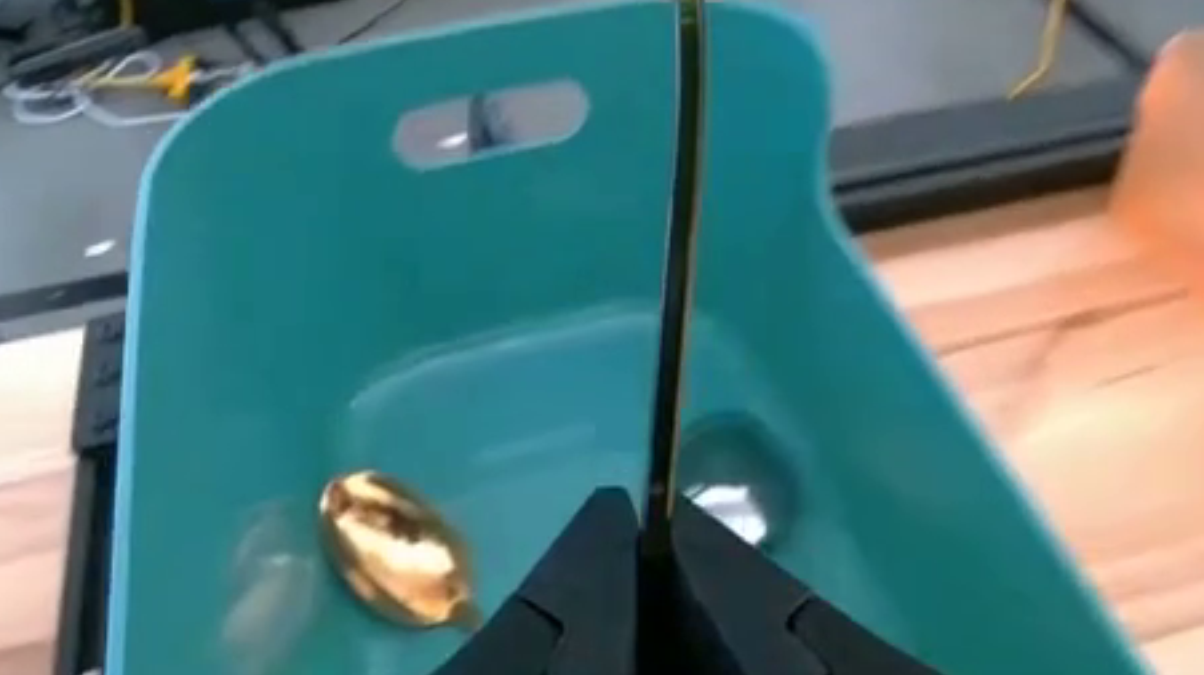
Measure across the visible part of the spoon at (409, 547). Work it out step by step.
Real size ≈ 3.2 cm
Opposite edges: (360, 597), (440, 517)
Size in the image = √((440 - 360)² + (597 - 517)²) = 113 px
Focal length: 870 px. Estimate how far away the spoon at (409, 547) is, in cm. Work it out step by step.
Distance = focal length · real size / size in the image = 870 · 3.2 / 113 = 24.6 cm
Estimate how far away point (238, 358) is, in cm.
23.6
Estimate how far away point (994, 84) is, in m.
1.833
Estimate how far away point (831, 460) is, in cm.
27.2
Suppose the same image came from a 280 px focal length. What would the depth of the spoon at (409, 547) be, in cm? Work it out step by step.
Distance = focal length · real size / size in the image = 280 · 3.2 / 113 = 7.9 cm
